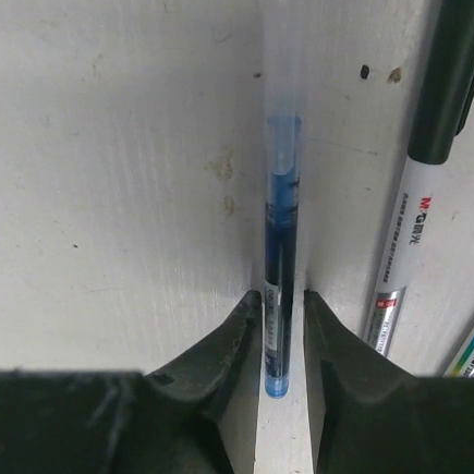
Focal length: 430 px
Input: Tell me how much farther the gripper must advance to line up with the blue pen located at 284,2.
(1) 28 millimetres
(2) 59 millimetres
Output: 1
